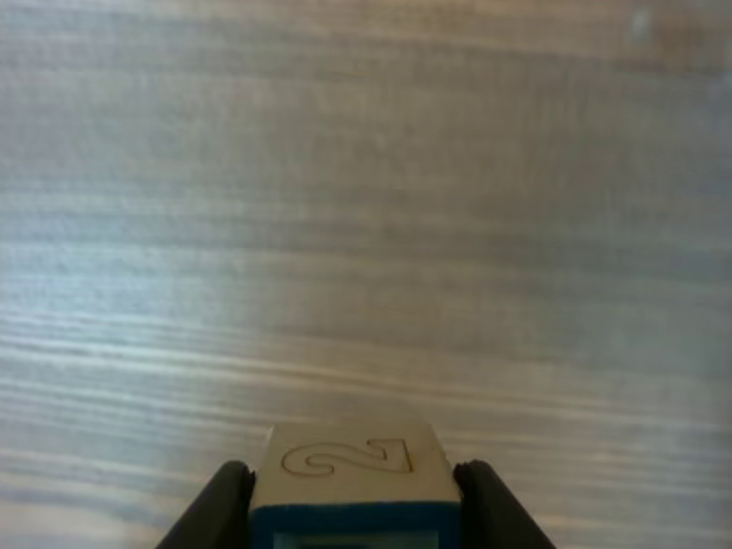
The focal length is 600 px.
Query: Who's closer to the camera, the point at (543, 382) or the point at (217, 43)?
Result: Pretty sure it's the point at (217, 43).
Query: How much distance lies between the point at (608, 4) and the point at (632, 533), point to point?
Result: 255 mm
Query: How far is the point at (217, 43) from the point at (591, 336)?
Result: 180 mm or so.
